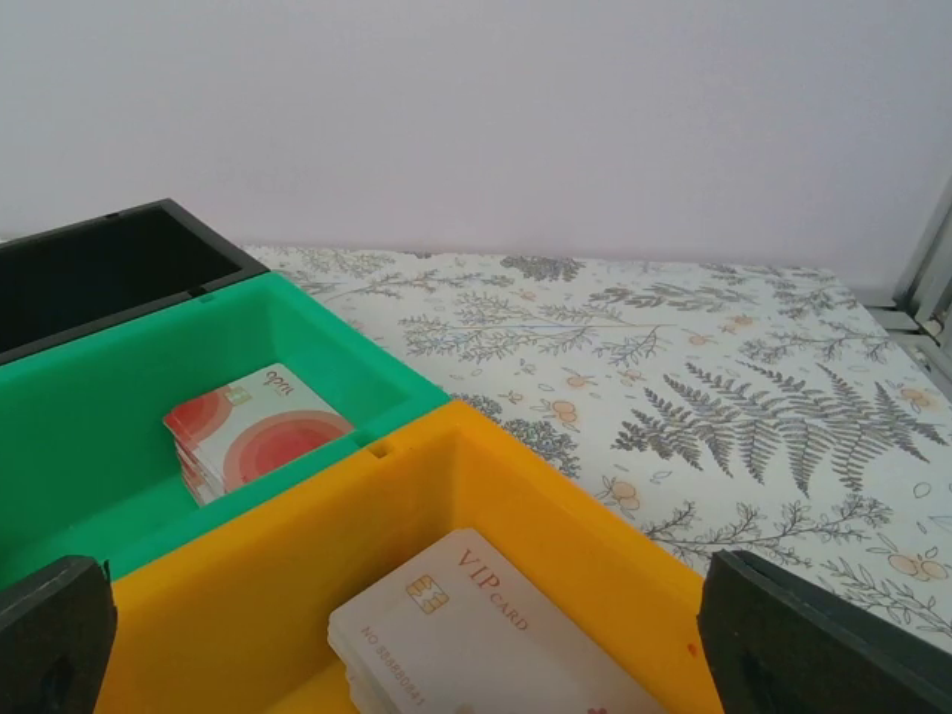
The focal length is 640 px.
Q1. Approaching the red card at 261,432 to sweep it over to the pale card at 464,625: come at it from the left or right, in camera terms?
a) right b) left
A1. b)

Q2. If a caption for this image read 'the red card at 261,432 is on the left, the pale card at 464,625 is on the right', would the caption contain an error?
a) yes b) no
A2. b)

